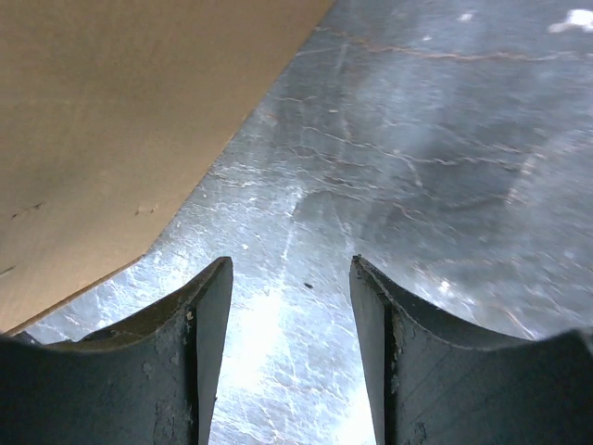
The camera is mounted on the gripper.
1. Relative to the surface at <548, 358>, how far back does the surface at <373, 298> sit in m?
Approx. 0.068 m.
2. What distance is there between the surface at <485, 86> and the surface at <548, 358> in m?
Approx. 0.107 m.
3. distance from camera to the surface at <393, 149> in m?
Approx. 0.140 m.
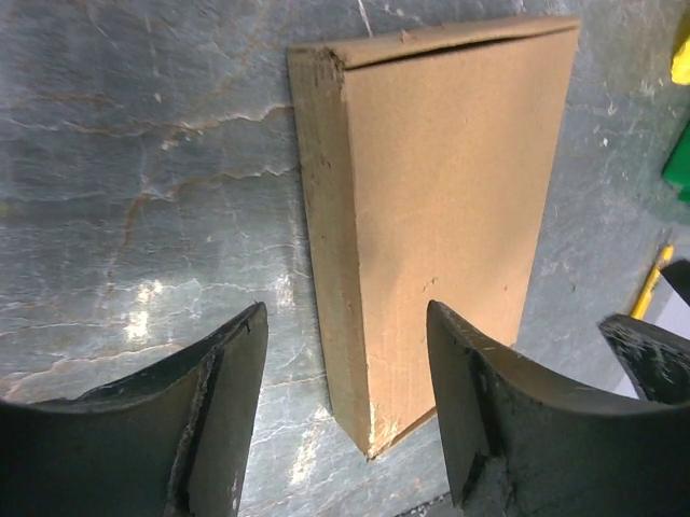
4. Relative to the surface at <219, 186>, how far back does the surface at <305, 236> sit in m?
Approx. 0.032 m.
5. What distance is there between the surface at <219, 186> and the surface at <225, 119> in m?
Approx. 0.024 m.
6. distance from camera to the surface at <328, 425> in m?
Approx. 0.250 m.
